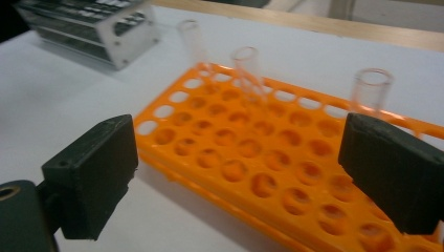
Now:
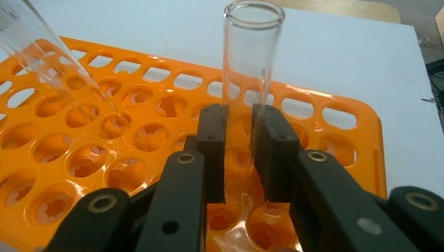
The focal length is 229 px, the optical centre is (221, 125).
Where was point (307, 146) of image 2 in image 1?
hidden
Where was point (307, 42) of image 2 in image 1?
[397, 75]
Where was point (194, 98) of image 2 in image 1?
[316, 115]
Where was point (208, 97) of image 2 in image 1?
[327, 116]
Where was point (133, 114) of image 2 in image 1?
[275, 123]
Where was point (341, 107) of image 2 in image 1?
[438, 134]
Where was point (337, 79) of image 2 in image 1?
[428, 110]
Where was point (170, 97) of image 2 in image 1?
[298, 113]
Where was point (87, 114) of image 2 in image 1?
[243, 119]
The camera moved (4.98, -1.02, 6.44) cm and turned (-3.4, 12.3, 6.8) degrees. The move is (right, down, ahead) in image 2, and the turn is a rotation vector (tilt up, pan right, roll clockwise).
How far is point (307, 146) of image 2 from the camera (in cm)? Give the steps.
Match in image 1: hidden, so can't triangulate
Depth: about 11.3 cm
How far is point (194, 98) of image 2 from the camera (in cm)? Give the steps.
Match in image 1: (316, 115)
Lens distortion: small
Corrected for the turn = (316, 115) rotated by (3.4, -12.3, -6.8) degrees = (260, 95)
Parallax in x = 260 - 194 = 66 px
Pixels from centre = 260 - 221 = 39 px
Depth = (focal length * move right - pixels from centre * move ahead) / parallax = (229 * 4.98 - 39 * 6.44) / 66 = (1140.42 - 251.16) / 66 = 889.26 / 66 = 13.5 cm
